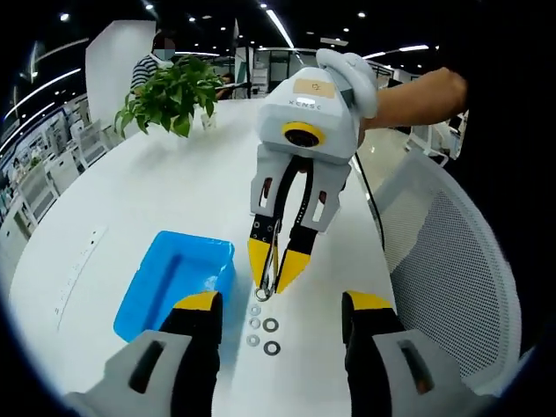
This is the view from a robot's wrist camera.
Can you tell if the spot at <193, 301> is closer to the camera than the blue container at <176, 272>? -> yes
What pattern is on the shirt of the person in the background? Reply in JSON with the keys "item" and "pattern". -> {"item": "shirt", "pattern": "stripes"}
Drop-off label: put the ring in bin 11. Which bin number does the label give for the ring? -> The label says the ring goes in bin 11.
Which one is deeper in the image, the spot at <409, 173> or the spot at <235, 296>? -> It's the spot at <409, 173>.
In terms of distance to the camera, which is greater: the spot at <397, 143> or the spot at <212, 224>? -> The spot at <397, 143> is the farther one.
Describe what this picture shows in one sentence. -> A hand-held gripper with yellow-tipped jaws is over a white table with small metal rings, a blue container and a green plant, in an office-like room.
How far is the blue container at <176, 272> away from the spot at <397, 143>? -> Somewhere around 169.1 in.
